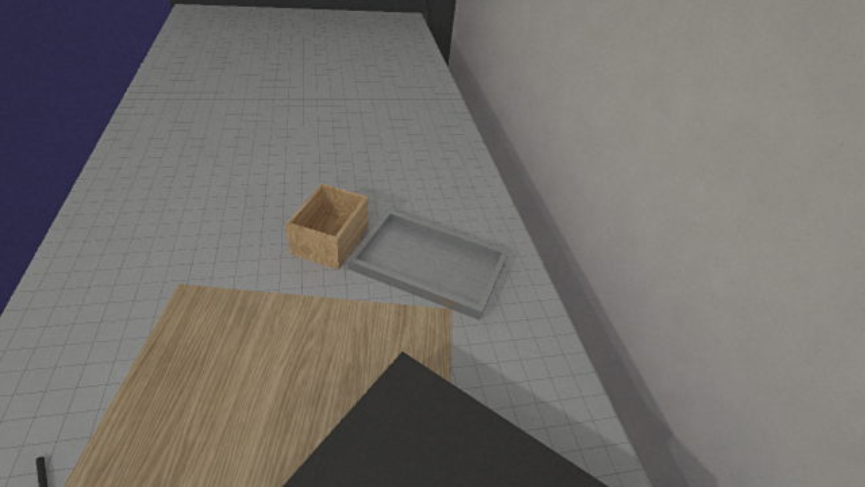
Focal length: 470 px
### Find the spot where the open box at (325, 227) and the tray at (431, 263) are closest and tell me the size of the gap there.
0.9 cm

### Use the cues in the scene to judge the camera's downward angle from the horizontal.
43°

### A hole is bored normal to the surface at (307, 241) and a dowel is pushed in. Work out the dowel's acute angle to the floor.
0°

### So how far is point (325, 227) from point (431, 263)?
15.3 cm

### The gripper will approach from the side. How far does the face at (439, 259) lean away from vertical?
90°

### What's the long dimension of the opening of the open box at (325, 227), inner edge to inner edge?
8.1 cm

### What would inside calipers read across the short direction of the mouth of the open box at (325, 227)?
5.9 cm

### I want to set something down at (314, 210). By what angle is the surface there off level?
89°

